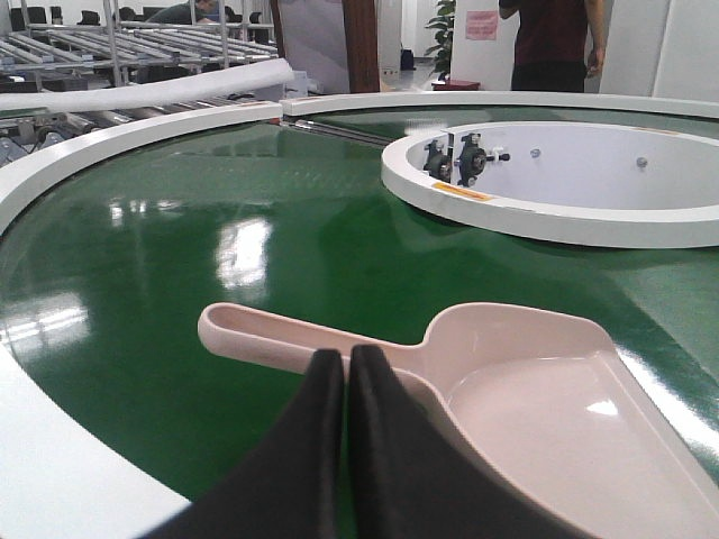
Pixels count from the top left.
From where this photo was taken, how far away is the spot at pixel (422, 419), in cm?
8.6 cm
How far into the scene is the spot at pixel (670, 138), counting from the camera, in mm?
1024 mm
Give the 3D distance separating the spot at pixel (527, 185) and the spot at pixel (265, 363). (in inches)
38.6 in
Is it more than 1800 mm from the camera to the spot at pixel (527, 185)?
Nope
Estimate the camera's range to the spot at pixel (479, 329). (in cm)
39.2 cm
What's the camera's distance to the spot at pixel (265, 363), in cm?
27.7 cm
